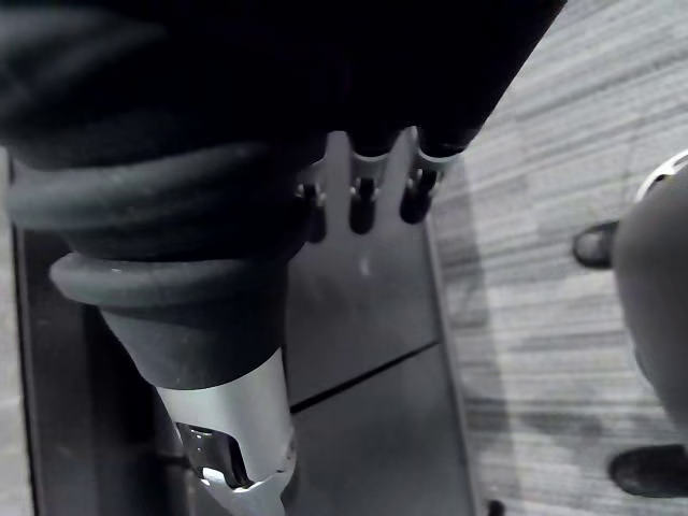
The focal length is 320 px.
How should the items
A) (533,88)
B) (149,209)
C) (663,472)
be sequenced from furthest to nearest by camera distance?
(533,88) → (663,472) → (149,209)

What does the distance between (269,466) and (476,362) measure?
0.604 meters

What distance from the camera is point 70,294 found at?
0.192 ft

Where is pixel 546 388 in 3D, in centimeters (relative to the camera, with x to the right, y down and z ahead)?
(34.4, 18.8, 53.8)

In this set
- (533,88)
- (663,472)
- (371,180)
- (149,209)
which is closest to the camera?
(149,209)

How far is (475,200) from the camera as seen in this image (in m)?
0.603

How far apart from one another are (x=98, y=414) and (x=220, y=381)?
0.263 ft

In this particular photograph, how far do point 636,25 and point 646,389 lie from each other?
20.72 inches

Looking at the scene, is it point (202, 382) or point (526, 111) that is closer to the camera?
point (202, 382)

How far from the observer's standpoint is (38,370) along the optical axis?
104 mm

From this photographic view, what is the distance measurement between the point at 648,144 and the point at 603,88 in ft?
0.354

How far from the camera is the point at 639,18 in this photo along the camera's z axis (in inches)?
18.14

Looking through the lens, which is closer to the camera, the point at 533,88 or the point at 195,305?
the point at 195,305

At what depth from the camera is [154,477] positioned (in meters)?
0.124

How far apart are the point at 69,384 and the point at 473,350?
2.010ft

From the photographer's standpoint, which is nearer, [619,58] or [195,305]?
[195,305]

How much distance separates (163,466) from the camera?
0.127 m

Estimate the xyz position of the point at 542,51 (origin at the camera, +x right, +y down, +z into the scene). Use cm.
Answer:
(34.0, -36.6, 53.8)

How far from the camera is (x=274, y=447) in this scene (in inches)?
3.07

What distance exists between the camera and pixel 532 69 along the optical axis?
0.547 metres

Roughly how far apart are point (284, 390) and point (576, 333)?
1.916 ft

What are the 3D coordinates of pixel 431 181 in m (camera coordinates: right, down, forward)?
(0.041, -0.040, 0.142)

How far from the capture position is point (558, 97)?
524 mm
